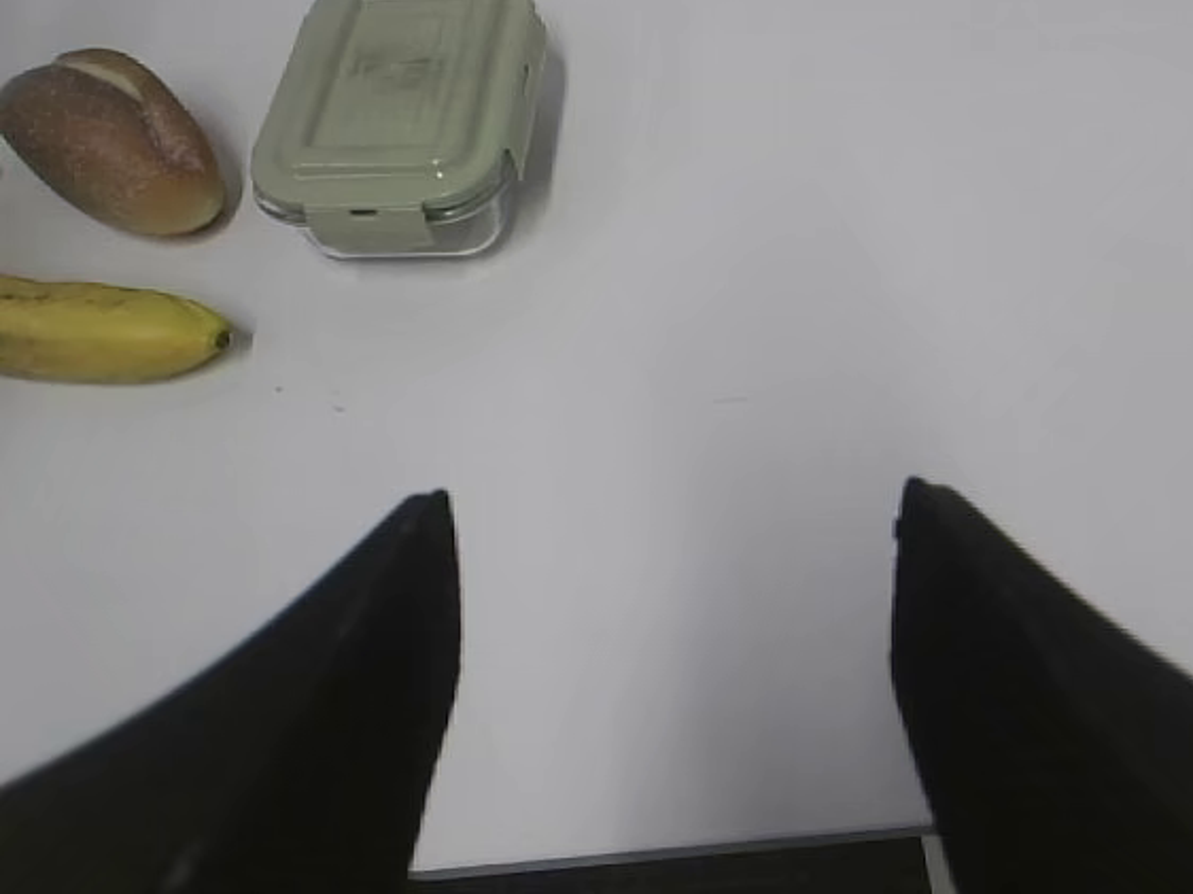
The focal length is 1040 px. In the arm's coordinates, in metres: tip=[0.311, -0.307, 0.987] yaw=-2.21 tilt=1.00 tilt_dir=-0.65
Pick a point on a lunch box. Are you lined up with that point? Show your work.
Lunch box: pixel (395, 102)
Where the gripper would land if it went straight down: (659, 847)
Offset right in the picture ≈ -0.102 m
Offset up in the picture ≈ 0.267 m
Picture right, in the arm's axes = (cos(yaw), sin(yaw)) = (cos(-2.21), sin(-2.21)) = (-0.597, -0.803)
Picture up, in the arm's axes = (-sin(yaw), cos(yaw)) = (0.803, -0.597)
Move = offset right × picture right + offset up × picture up = -0.102 × (-0.597, -0.803) + 0.267 × (0.803, -0.597) = (0.275, -0.077) m
Target = tip + move = (0.311, -0.307) + (0.275, -0.077) = (0.586, -0.384) m
Length of the move = √(0.275² + (-0.077)²) = 0.286 m
Lined up (within 0.02 m)? 0.286 ≥ 0.02, so no
